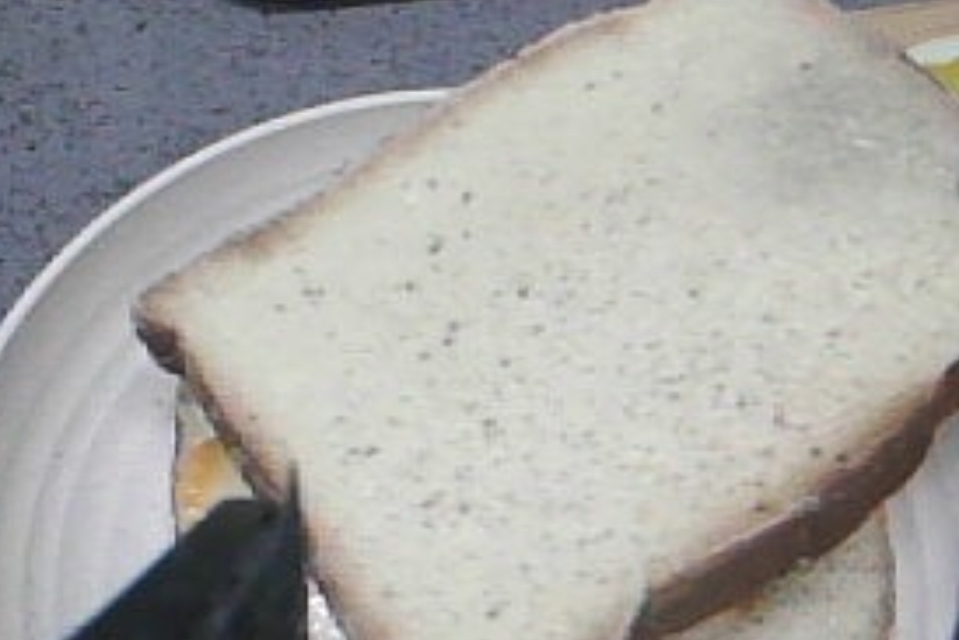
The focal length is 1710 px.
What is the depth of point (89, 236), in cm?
33.4
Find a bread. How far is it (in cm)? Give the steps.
Position in the image: (617, 337)
Endpoints: (466, 88), (779, 569)
Apparent span = √((779 − 466)² + (569 − 88)²) = 574 px
Physical span ≈ 10.1 cm
Distance from the camera = focal length × physical span / apparent span = 1710 × 10.1 / 574 = 30.1 cm
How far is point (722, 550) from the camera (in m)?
0.263
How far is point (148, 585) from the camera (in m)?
0.098
